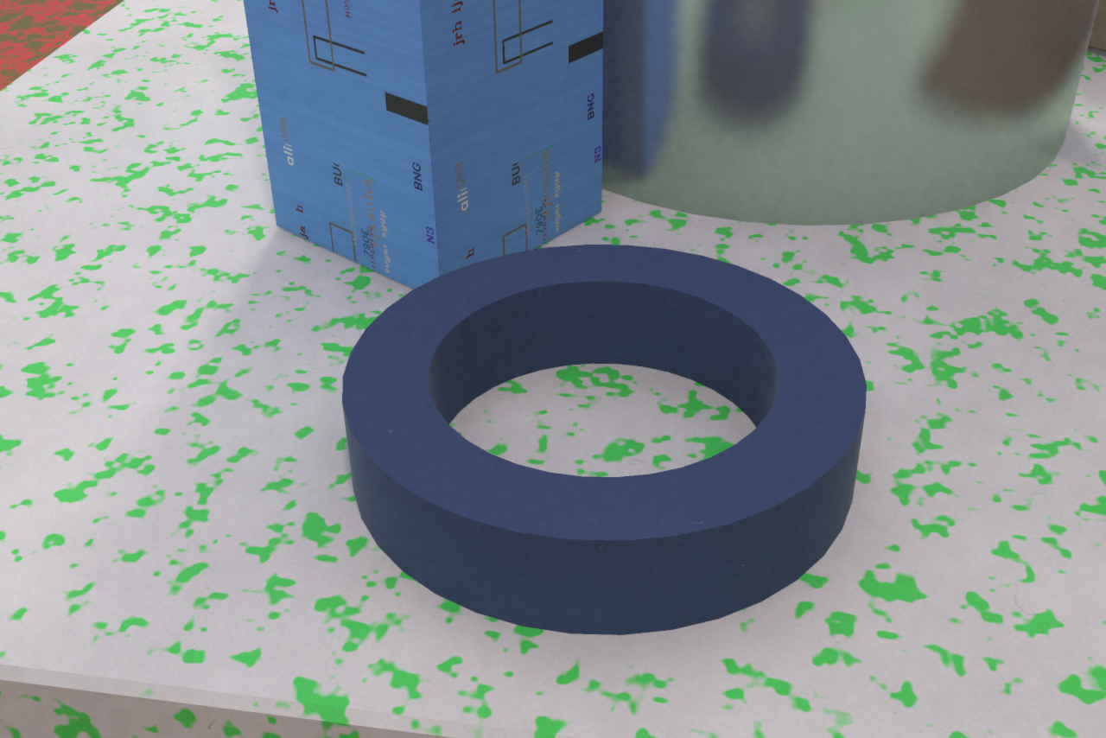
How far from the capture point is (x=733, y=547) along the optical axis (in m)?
0.246

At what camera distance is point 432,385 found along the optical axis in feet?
0.957

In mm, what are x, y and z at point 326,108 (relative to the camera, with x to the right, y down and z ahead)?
(-61, -70, 352)

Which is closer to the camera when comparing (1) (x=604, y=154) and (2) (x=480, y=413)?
(2) (x=480, y=413)

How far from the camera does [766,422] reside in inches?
10.56

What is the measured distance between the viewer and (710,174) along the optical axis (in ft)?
1.274

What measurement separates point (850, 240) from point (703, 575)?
0.166 meters

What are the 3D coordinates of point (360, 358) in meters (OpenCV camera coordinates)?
(-0.043, -0.002, 0.290)

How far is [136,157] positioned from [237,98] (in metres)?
0.056

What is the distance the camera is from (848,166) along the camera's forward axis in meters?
0.379

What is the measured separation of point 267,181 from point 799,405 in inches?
8.54

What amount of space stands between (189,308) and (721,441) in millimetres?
152

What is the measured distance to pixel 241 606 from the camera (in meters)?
0.260

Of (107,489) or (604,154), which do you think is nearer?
(107,489)

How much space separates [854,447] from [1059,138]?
0.207 metres

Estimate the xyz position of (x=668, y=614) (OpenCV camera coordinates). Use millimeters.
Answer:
(22, 47, 251)

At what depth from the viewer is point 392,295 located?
360 millimetres

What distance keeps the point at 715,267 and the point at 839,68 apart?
8.1cm

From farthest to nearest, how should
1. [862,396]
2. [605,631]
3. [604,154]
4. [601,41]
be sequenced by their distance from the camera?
[604,154]
[601,41]
[862,396]
[605,631]

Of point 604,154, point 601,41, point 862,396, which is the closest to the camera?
point 862,396

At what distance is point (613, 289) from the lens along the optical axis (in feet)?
1.044

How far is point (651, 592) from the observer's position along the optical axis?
0.810 ft

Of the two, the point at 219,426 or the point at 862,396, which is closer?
the point at 862,396
